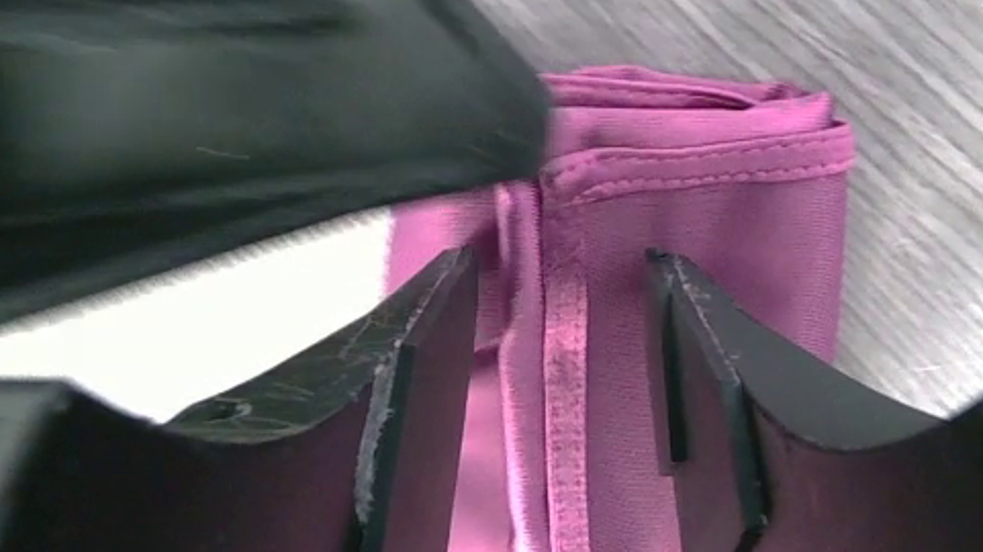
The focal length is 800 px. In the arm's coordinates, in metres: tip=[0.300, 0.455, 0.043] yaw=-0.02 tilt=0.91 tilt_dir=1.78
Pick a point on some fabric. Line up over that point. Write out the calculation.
Fabric: pixel (710, 170)
Spot straight below the gripper: (560, 275)
Offset right in the picture ≈ 0.029 m
Offset up in the picture ≈ 0.020 m
Picture right, in the arm's axes = (cos(yaw), sin(yaw)) = (cos(-0.02), sin(-0.02)) = (1.000, -0.020)
Picture up, in the arm's axes = (-sin(yaw), cos(yaw)) = (0.020, 1.000)
Move = offset right · picture right + offset up · picture up = 0.029 · (1.000, -0.020) + 0.020 · (0.020, 1.000) = (0.029, 0.019) m
Goal = tip + move = (0.300, 0.455) + (0.029, 0.019) = (0.329, 0.474) m
Distance to move = √(0.029² + 0.019²) = 0.035 m
Lined up before the move (within 0.02 m)? 0.035 ≥ 0.02, so no
